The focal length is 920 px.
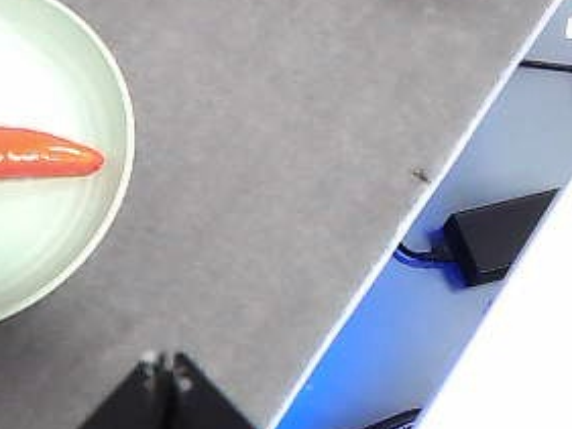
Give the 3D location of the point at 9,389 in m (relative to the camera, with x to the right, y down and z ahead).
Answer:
(-0.124, 0.079, 0.407)

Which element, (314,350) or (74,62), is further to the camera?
(74,62)

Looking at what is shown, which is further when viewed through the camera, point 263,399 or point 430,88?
point 430,88

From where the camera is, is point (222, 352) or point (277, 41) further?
point (277, 41)

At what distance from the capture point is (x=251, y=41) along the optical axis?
1.629 feet

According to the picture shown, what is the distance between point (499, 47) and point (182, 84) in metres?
0.171

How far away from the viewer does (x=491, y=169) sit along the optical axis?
4.690ft

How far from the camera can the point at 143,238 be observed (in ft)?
1.455

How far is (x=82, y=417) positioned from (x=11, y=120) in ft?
0.503

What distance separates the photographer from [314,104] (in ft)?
1.593

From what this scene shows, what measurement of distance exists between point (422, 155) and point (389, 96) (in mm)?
37

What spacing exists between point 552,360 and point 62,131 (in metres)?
0.255

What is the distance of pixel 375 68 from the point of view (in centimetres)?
49.9

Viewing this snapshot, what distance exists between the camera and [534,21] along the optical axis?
52.2 centimetres

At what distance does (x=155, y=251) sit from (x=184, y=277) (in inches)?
0.75

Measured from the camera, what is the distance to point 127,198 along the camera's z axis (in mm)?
451

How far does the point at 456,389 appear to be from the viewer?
42.8cm

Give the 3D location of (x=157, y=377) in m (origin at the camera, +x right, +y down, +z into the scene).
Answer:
(-0.017, 0.021, 0.120)

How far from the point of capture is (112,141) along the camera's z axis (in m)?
0.446

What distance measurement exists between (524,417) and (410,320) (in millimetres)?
906

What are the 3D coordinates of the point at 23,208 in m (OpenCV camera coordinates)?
(-0.127, -0.003, 0.437)

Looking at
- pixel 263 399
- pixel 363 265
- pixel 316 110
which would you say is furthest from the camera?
pixel 316 110

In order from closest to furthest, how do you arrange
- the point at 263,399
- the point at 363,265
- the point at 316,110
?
1. the point at 263,399
2. the point at 363,265
3. the point at 316,110
